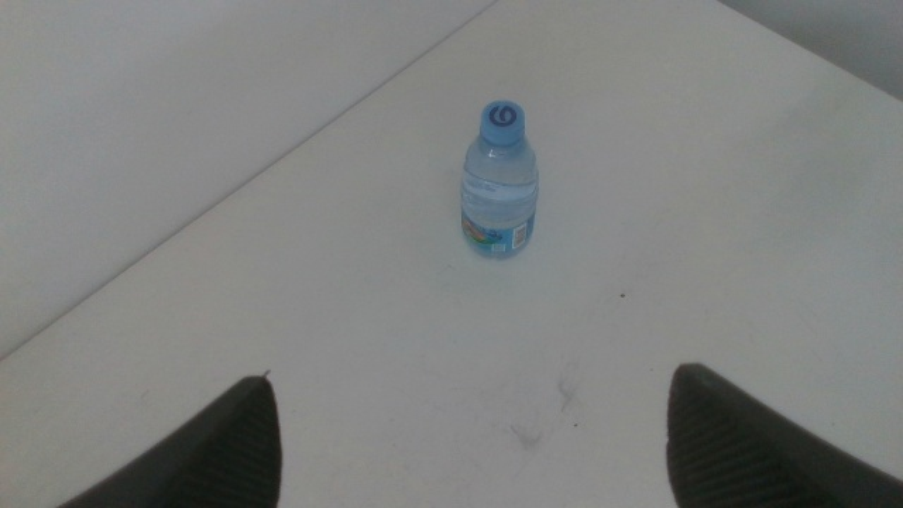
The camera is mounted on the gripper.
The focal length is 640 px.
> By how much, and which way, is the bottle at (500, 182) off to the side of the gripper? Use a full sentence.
To line the gripper up with the bottle at (500, 182), it needs to move 3.4cm to the right.
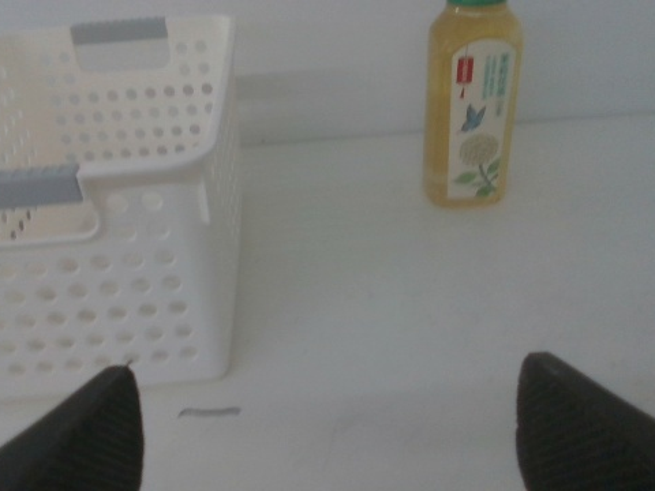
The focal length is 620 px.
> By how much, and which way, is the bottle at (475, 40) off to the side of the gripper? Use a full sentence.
To line the gripper up with the bottle at (475, 40), it needs to move 10.5cm to the right.
